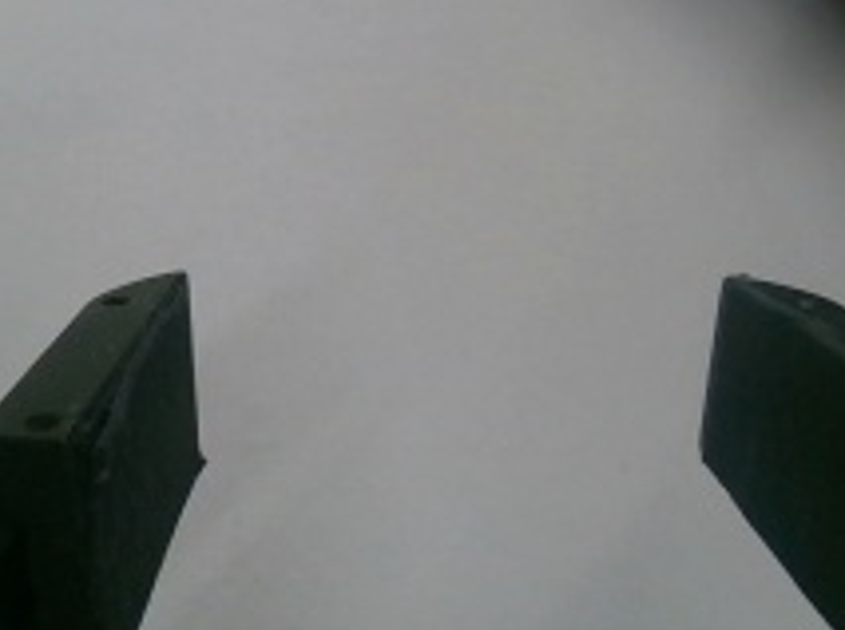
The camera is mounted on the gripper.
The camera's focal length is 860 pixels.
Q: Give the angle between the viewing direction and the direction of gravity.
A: Approx. 38 deg
